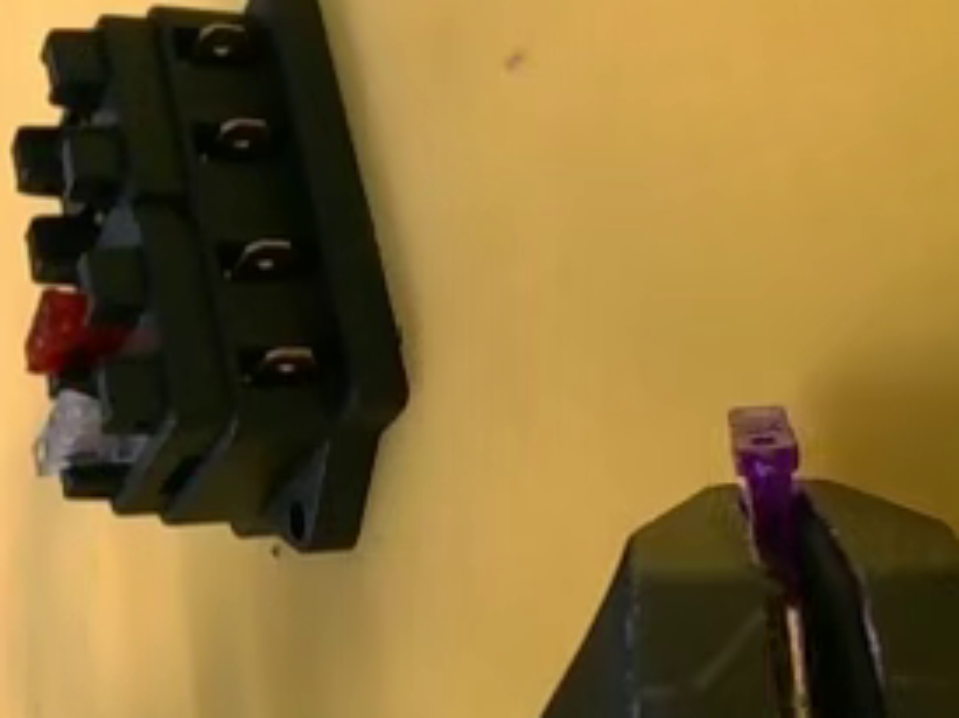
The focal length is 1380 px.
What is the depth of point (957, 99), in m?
0.102
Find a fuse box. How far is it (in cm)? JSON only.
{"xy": [211, 274], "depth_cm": 17.5}
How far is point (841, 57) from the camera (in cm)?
11.1
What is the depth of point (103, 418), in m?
0.173
